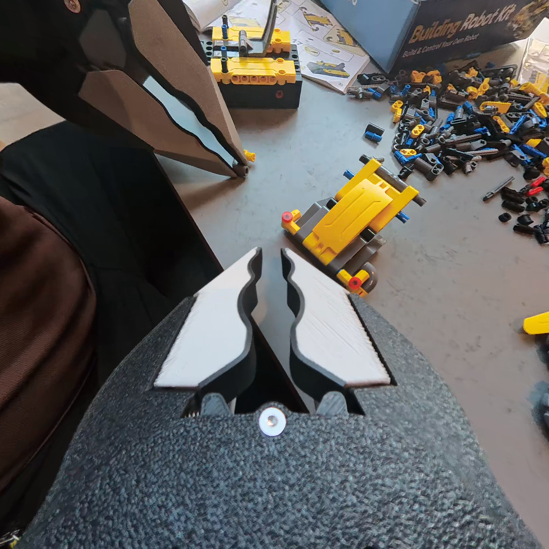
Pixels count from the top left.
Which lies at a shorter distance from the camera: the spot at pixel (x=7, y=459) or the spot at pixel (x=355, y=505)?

The spot at pixel (x=355, y=505)

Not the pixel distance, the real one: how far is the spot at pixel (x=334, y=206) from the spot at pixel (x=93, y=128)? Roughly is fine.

15 cm

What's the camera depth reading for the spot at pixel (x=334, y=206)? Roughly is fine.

15 cm

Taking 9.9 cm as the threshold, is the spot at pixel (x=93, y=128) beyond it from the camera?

Yes

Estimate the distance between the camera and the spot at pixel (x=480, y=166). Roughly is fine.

22 cm

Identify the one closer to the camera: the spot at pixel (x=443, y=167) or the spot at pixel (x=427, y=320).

The spot at pixel (x=427, y=320)

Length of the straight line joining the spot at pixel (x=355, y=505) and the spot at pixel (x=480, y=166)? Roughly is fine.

29 cm

